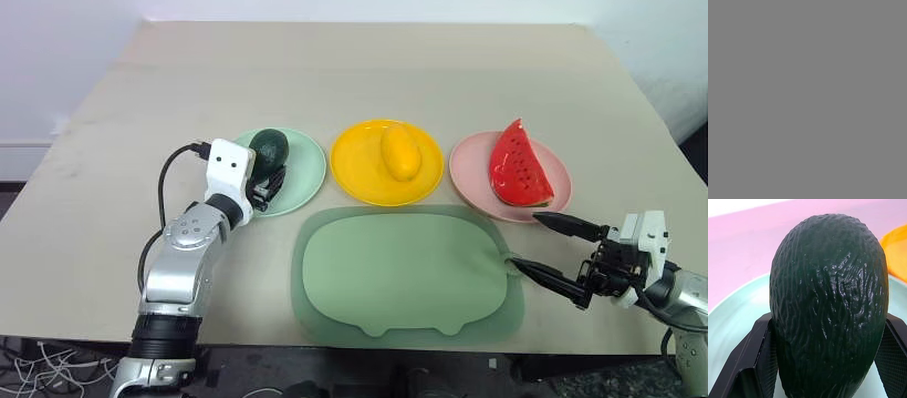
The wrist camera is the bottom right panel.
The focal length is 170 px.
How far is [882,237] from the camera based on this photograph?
0.794ft

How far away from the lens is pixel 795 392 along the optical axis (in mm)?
68

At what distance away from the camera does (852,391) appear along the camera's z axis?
0.224ft

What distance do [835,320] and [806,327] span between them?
0.011m

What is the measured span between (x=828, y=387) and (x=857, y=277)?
42mm

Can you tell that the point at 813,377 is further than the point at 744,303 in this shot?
No

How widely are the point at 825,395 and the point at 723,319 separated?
0.127m

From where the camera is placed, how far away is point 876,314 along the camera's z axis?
6.3cm

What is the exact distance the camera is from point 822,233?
0.225 ft

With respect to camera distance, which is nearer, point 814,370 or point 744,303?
point 814,370

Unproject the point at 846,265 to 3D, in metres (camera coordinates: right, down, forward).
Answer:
(0.014, -0.012, 0.062)

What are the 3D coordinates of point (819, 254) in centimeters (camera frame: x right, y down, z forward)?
(0.5, -1.7, 6.4)

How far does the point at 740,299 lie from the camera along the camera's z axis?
0.562 feet

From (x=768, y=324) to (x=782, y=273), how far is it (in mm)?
25

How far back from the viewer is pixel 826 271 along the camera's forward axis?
0.061 m

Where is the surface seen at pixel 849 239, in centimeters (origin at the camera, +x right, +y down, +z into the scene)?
(1.7, -2.3, 6.6)

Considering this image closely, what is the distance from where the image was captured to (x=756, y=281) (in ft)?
0.604

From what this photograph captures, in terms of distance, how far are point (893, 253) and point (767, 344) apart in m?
0.209

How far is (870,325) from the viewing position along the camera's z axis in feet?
0.202

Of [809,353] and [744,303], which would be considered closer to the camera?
[809,353]
